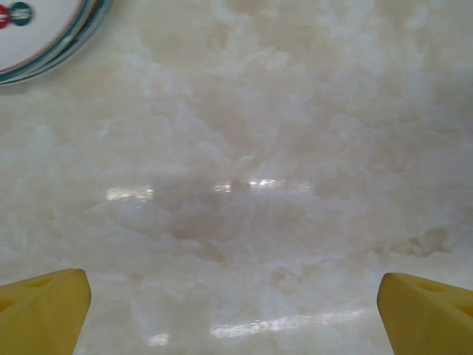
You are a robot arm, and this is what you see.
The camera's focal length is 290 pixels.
Which side should I shove the top plate at [35, 26] from, left or right, so it slides out of the frame across the more distant side edge?
=> left
Turning the picture 90 degrees clockwise into portrait, which half would hold the top plate at [35, 26], the bottom or top?
=> top
A hand reaching in from which edge of the photo is more likely to knock the round plate at [86, 37], left or right?
=> left
